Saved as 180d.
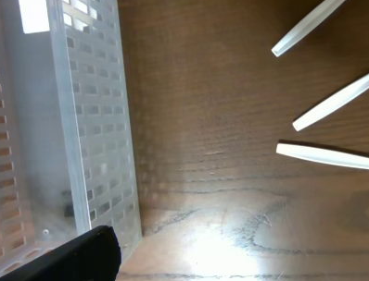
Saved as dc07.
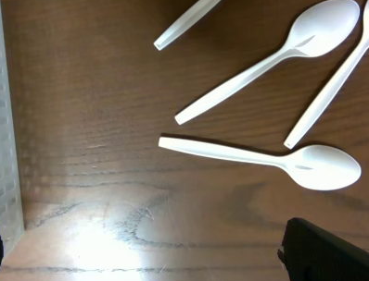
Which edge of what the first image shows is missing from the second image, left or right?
left
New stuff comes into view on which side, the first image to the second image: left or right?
right
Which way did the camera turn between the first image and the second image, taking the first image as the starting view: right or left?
right
